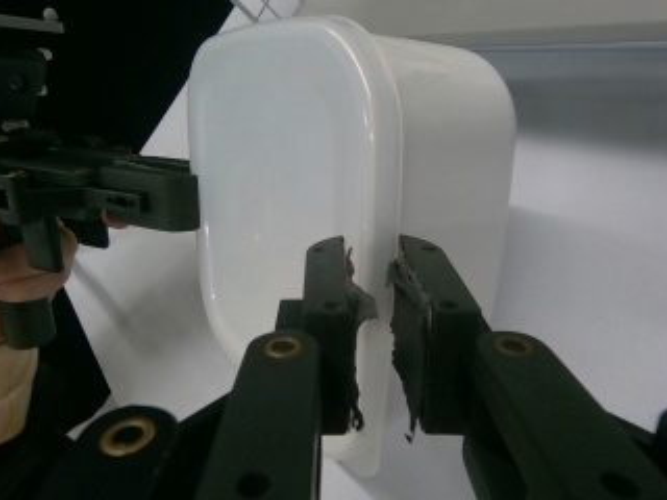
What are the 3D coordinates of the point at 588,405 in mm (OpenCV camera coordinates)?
(32, 20, 57)

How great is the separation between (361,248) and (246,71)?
91mm

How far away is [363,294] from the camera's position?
4.07 inches

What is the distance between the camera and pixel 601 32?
0.18 metres

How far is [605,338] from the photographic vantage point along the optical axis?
147 millimetres

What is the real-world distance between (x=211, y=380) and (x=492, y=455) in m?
0.22

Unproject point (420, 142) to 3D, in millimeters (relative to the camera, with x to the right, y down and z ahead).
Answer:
(21, -26, 112)

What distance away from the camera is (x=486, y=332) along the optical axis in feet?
0.24

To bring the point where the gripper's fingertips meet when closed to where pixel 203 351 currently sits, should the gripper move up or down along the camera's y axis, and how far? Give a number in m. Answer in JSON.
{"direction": "down", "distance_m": 0.056}

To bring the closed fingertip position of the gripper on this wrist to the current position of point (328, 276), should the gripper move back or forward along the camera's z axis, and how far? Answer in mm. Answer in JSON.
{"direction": "back", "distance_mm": 25}

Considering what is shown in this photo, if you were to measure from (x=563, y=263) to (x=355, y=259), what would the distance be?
0.315 ft

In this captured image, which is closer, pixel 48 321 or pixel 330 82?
pixel 330 82

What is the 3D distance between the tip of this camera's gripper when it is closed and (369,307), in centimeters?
1.4

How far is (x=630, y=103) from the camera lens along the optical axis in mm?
172

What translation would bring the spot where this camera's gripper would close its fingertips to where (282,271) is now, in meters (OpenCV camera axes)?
(-0.027, 0.001, 0.050)

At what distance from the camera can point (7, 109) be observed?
8.56 inches

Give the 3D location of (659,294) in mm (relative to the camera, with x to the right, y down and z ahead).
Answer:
(103, 14, 142)

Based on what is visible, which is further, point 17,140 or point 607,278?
point 17,140

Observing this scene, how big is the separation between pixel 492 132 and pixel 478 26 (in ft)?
0.37

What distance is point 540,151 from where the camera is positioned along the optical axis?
7.41 inches

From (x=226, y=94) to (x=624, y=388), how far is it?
170 mm

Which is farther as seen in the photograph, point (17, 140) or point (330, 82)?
point (17, 140)

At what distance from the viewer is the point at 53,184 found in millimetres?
196

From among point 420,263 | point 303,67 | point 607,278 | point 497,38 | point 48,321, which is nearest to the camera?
point 420,263

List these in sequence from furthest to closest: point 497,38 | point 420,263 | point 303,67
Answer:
1. point 497,38
2. point 303,67
3. point 420,263

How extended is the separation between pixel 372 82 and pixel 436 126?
0.03 meters

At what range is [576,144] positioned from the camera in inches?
7.06
